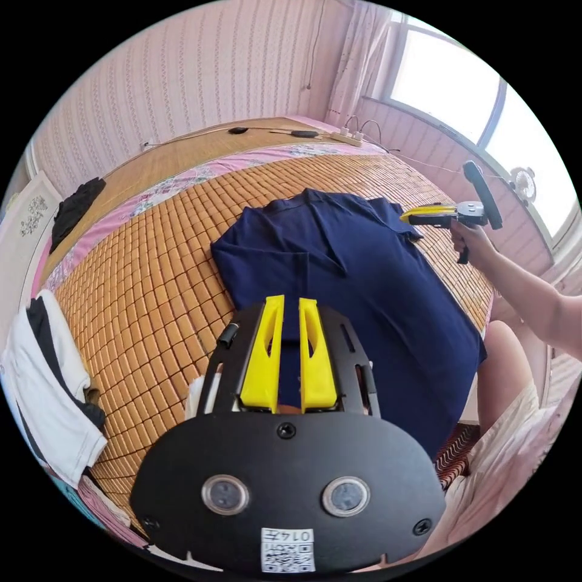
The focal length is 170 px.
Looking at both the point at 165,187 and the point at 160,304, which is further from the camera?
the point at 165,187

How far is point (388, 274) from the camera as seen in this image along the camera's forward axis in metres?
0.301

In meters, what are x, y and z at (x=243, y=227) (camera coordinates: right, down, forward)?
(-0.098, -0.136, 0.310)

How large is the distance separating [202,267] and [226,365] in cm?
26.2

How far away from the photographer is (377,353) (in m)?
0.237

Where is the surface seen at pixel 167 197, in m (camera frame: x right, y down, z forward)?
(-0.372, -0.294, 0.371)

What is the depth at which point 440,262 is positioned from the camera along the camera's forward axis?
1.141ft

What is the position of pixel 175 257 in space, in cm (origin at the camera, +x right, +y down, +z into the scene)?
(-23.1, -7.9, 28.3)

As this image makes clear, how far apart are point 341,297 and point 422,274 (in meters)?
0.216

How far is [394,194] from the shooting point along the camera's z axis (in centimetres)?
46.5

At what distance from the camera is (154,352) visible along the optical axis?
0.205 meters

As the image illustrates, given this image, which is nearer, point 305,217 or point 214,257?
point 214,257

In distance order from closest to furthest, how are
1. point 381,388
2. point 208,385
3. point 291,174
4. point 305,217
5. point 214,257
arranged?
point 208,385, point 381,388, point 214,257, point 305,217, point 291,174

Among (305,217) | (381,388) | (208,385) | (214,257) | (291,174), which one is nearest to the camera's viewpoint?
(208,385)

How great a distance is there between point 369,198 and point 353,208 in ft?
0.395

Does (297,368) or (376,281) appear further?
(376,281)

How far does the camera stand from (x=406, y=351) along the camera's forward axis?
24.0cm

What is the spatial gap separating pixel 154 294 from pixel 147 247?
142mm

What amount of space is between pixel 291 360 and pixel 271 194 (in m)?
0.378

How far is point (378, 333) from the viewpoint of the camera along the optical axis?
25.1 centimetres

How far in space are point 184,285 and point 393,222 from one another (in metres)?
0.493

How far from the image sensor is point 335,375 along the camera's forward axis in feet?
0.227

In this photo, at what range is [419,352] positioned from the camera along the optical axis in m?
0.239
